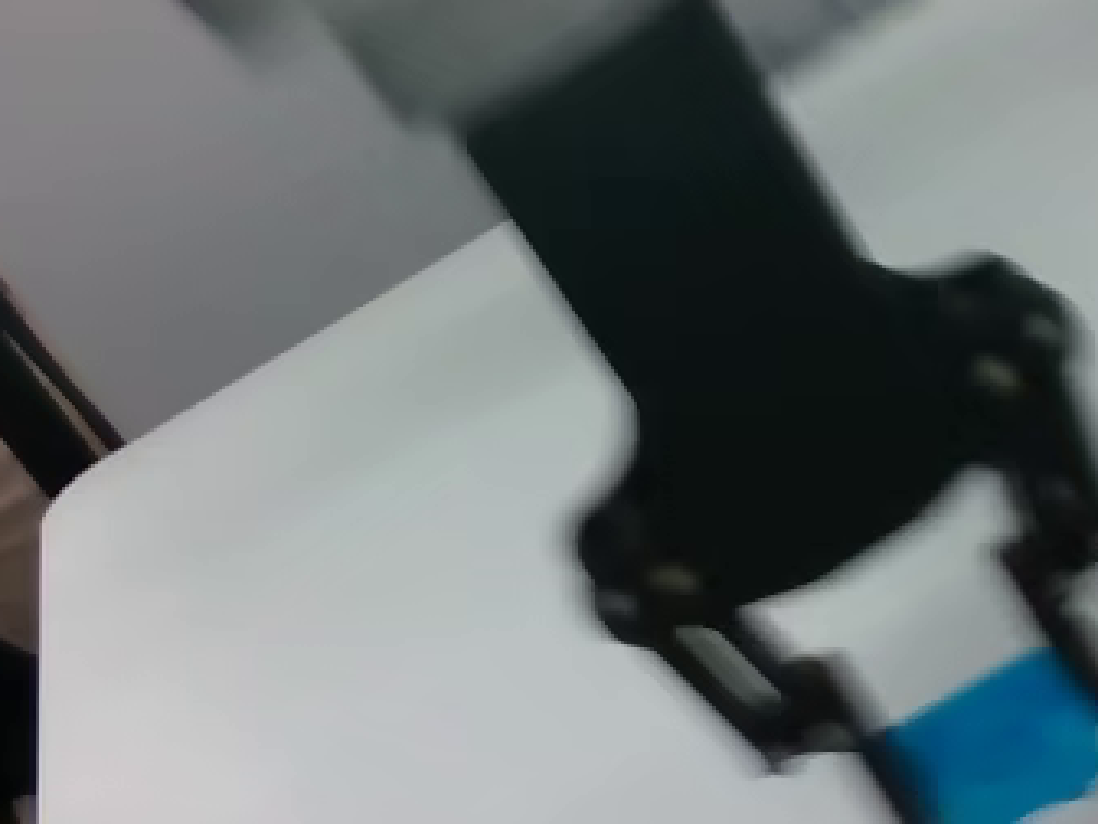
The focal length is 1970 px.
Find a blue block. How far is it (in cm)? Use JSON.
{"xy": [1014, 747], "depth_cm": 35.7}
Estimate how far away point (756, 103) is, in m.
0.29
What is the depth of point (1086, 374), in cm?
48.8
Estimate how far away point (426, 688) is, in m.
0.51
